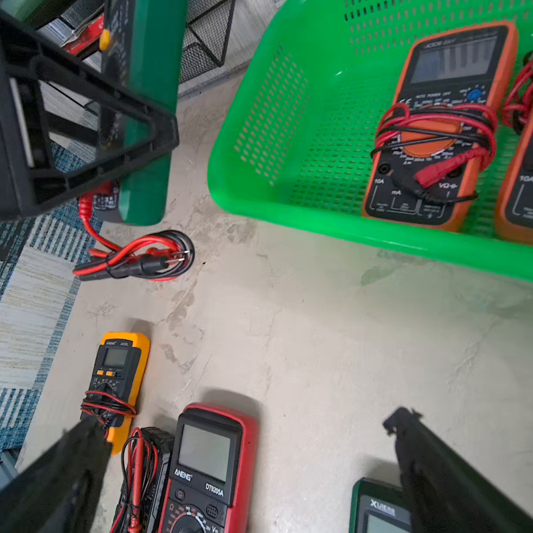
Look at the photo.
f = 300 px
Query: Is the gripper's horizontal pixel coordinate larger or smaller than the orange multimeter at 455,74's, when x is measured from the right edge of the camera image?
[1] smaller
[2] larger
Result: 2
Query: If I put my fingers on the left side of the green multimeter at 379,506, from the camera's view, are they between the green multimeter at 379,506 and the red multimeter at 207,498?
[1] yes
[2] no
Result: 1
Query: If I drag the red multimeter at 207,498 straight away from the orange multimeter at 455,74, which way does it move in the image, right or left?
[1] left
[2] right
Result: 1
